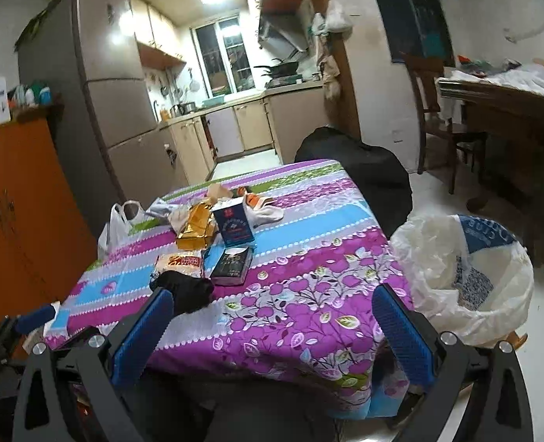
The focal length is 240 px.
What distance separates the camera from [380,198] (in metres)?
1.230

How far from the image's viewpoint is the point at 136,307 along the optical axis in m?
0.310

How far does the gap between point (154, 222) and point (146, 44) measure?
216.9cm

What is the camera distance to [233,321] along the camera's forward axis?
0.851 ft

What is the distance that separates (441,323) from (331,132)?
5.220 ft

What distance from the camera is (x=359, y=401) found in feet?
0.747

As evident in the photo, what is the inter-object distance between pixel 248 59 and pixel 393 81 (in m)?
2.598

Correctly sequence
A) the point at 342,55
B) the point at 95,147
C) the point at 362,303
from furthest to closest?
the point at 342,55 > the point at 95,147 > the point at 362,303

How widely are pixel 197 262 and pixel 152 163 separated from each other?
113.0 cm

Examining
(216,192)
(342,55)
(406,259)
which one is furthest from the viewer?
(342,55)

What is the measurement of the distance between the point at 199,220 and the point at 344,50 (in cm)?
152.2

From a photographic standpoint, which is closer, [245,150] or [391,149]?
[391,149]

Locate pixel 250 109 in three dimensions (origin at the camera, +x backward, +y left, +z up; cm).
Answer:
(-302.9, 30.0, 152.3)

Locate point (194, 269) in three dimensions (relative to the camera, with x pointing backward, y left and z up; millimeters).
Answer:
(-329, 112, -70)

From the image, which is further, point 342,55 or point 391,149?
point 391,149

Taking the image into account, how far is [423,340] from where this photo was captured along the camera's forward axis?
62 millimetres

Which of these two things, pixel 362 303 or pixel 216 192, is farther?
pixel 216 192

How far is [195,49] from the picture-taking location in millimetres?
2881

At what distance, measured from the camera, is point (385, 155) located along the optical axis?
4.301ft

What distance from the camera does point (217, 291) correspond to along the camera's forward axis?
12.27 inches

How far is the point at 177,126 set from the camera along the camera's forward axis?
6.138ft

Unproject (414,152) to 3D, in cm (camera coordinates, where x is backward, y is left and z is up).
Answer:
(-160.1, -112.9, 54.8)

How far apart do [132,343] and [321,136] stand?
169.8 centimetres
